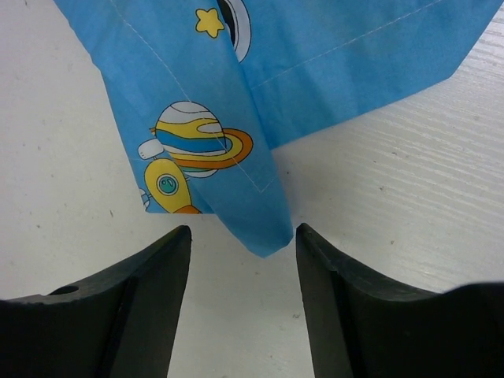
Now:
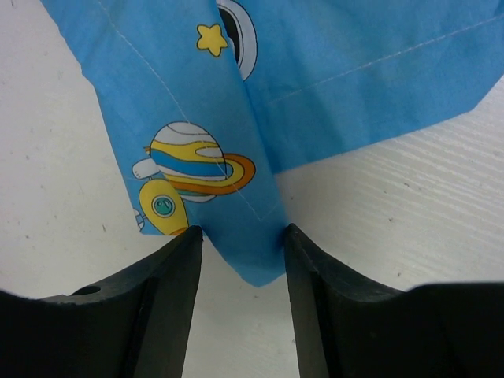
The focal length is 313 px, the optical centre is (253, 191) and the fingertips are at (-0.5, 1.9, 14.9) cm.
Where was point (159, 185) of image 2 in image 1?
[163, 164]
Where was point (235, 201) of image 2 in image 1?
[235, 174]
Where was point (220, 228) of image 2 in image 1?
[221, 202]
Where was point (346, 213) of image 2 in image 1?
[340, 184]
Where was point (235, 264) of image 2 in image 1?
[239, 234]
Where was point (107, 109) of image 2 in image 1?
[114, 94]
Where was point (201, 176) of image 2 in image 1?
[203, 152]
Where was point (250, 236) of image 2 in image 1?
[249, 209]
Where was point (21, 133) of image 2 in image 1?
[33, 125]
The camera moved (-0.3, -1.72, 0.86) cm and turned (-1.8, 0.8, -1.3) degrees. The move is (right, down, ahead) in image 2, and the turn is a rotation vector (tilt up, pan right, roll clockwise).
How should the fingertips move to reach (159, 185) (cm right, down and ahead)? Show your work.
In image 1: (163, 164)
Lens distortion: small
With the camera's turn undone = (163, 164) rotated by (1.8, -0.8, 1.3) degrees = (159, 152)
Shift in y = 152 − 185 = -33 px
Pixels from centre = 152 − 191 = -39 px
Depth = (focal length × move down − pixels from centre × move ahead) / shift = (313 × (-1.72) − (-39) × 0.86) / (-33) = (-538.36 − (-33.54)) / (-33) = -504.82 / (-33) = 15.3 cm
Right of the camera = (x − centre x) × depth / focal length = (159 − 253) × 15.3 / 313 = -4.6 cm
Down from the camera = (y − centre y) × depth / focal length = (185 − 191) × 15.3 / 313 = -0.3 cm
From the fingertips = (right, down, depth) − fingertips = (-4.6, -0.3, 15.3) − (-0.5, 1.9, 14.9) = (-4.1, -2.2, 0.4) cm
If I closed now, would that point be between the fingertips? no
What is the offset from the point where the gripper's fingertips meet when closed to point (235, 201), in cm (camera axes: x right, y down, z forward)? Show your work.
In image 1: (235, 174)
Lens distortion: small
With the camera's turn undone = (235, 174) rotated by (1.8, -0.8, 1.3) degrees = (231, 164)
Shift in y = 164 − 201 = -37 px
Pixels from centre = 164 − 191 = -27 px
Depth = (focal length × move down − pixels from centre × move ahead) / shift = (313 × (-1.72) − (-27) × 0.86) / (-37) = (-538.36 − (-23.22)) / (-37) = -515.14 / (-37) = 13.9 cm
Right of the camera = (x − centre x) × depth / focal length = (235 − 253) × 13.9 / 313 = -0.8 cm
Down from the camera = (y − centre y) × depth / focal length = (201 − 191) × 13.9 / 313 = 0.4 cm
From the fingertips = (right, down, depth) − fingertips = (-0.8, 0.4, 13.9) − (-0.5, 1.9, 14.9) = (-0.3, -1.5, -1.0) cm
If I closed now, would that point be between the fingertips? maybe
